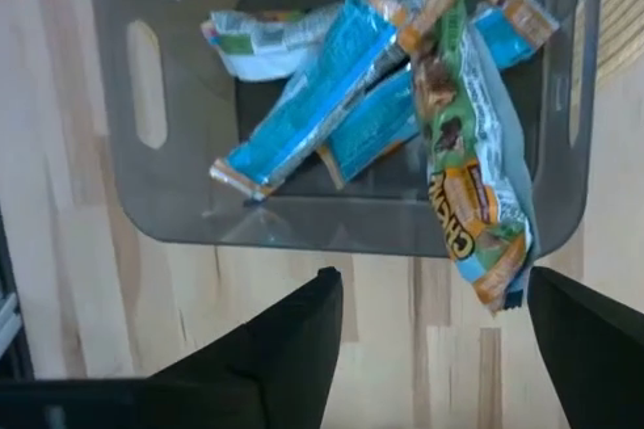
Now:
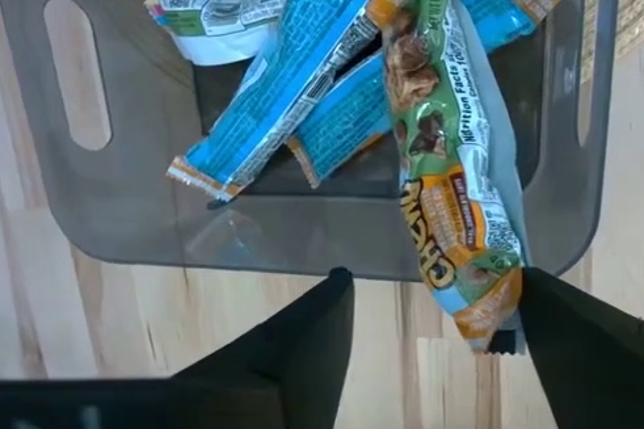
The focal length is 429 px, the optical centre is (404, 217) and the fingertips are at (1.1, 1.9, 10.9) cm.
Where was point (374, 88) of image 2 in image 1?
[396, 101]
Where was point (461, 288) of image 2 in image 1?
[479, 256]
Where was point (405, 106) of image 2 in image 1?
[431, 114]
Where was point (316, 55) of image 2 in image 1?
[353, 73]
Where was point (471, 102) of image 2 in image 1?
[485, 109]
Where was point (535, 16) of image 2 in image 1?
[535, 43]
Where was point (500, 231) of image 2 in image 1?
[510, 210]
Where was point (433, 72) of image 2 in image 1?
[453, 86]
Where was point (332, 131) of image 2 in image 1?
[359, 138]
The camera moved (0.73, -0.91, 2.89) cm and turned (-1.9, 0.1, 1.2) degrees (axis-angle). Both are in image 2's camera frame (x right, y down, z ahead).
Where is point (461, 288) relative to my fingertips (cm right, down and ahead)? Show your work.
Same point in image 1: (479, 256)
Lens distortion: small
With the camera's turn undone = (479, 256) rotated by (1.9, -0.1, -1.2) degrees = (479, 240)
Parallax in y = 240 - 288 = -48 px
Pixels from centre = 240 - 217 = 23 px
Depth = (focal length * move down - pixels from centre * move ahead) / parallax = (429 * (-0.91) - 23 * 2.89) / (-48) = (-390.39 - 66.47) / (-48) = -456.86 / (-48) = 9.5 cm
Right of the camera = (x - centre x) * depth / focal length = (461 - 404) * 9.5 / 429 = 1.3 cm
Down from the camera = (y - centre y) * depth / focal length = (288 - 217) * 9.5 / 429 = 1.6 cm
From the fingertips = (right, down, depth) - fingertips = (1.3, 1.6, 9.5) - (1.1, 1.9, 10.9) = (0.2, -0.3, -1.4) cm
Between the fingers? yes
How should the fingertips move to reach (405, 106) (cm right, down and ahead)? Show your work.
Same point in image 1: (431, 114)
Lens distortion: small
With the camera's turn undone = (431, 114) rotated by (1.9, -0.1, -1.2) degrees = (428, 98)
Parallax in x = 428 - 405 = 23 px
Pixels from centre = 428 - 404 = 24 px
Depth = (focal length * move right - pixels from centre * move ahead) / parallax = (429 * 0.73 - 24 * 2.89) / 23 = (313.17 - 69.36) / 23 = 243.81 / 23 = 10.6 cm
Right of the camera = (x - centre x) * depth / focal length = (405 - 404) * 10.6 / 429 = 0.0 cm
Down from the camera = (y - centre y) * depth / focal length = (106 - 217) * 10.6 / 429 = -2.7 cm
From the fingertips = (right, down, depth) - fingertips = (0.0, -2.7, 10.6) - (1.1, 1.9, 10.9) = (-1.1, -4.6, -0.3) cm
Between the fingers? no
